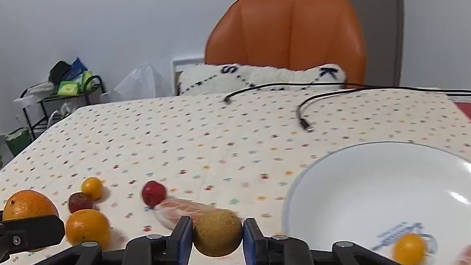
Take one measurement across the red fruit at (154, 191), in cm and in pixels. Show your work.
Actual size ≈ 2.4 cm
Endpoints: (144, 202), (162, 184)
Size in the image = √((162 − 144)² + (202 − 184)²) = 25 px
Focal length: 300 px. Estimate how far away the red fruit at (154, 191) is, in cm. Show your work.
Distance from the camera = focal length × actual size ÷ size in the image = 300 × 2.4 ÷ 25 = 28.8 cm
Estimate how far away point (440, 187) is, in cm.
21.8
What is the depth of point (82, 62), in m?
1.816
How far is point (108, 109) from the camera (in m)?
0.530
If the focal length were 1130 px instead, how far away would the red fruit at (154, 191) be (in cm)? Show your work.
Distance from the camera = focal length × actual size ÷ size in the image = 1130 × 2.4 ÷ 25 = 108.5 cm
